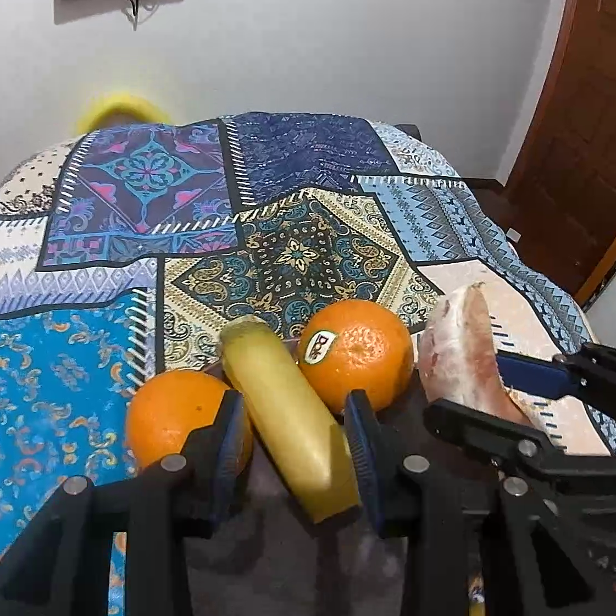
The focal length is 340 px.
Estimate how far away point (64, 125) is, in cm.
78.0
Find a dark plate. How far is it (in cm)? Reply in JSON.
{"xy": [297, 574], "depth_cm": 13.0}
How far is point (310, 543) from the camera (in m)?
0.14
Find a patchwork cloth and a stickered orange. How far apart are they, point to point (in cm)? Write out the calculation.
Patchwork cloth: at (23, 388), depth ≈ 17.2 cm
Stickered orange: at (355, 353), depth ≈ 16.8 cm
Offset in the image plane ≈ 22.1 cm
Depth offset = 17.2 - 16.8 = 0.4 cm
Straight-line distance = sqrt(offset in the image plane^2 + depth offset^2) = sqrt(22.1^2 + 0.4^2) = 22.1 cm
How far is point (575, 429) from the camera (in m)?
0.20
